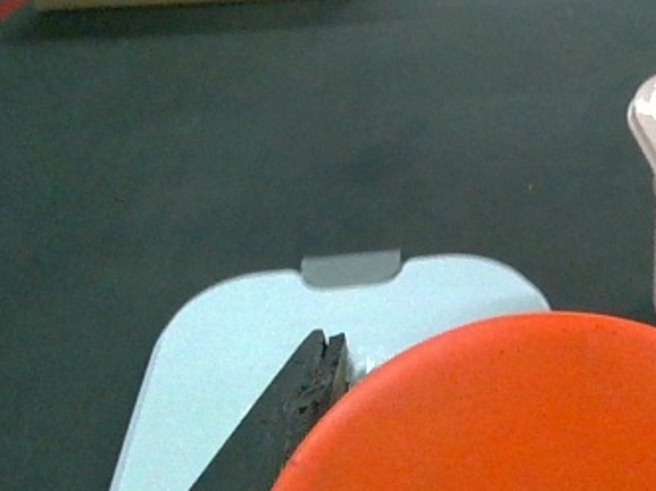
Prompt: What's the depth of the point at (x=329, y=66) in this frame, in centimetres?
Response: 88.6 cm

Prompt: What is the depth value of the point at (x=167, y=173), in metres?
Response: 0.715 m

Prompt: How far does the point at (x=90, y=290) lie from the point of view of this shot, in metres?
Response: 0.583 m

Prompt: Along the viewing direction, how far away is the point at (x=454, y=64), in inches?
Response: 33.7 in

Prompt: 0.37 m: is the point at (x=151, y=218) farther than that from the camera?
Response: yes

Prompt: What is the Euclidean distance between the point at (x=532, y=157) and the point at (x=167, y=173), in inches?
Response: 12.4 in

